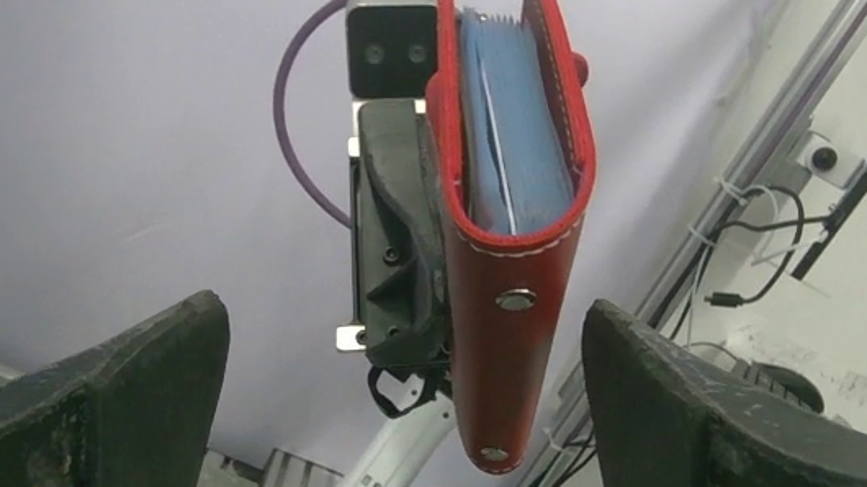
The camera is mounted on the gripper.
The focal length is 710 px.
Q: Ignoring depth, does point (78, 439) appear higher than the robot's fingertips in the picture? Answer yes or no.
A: no
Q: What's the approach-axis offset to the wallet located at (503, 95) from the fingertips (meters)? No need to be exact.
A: 0.03
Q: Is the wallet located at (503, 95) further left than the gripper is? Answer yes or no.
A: no
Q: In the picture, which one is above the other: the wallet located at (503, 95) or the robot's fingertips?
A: the wallet located at (503, 95)
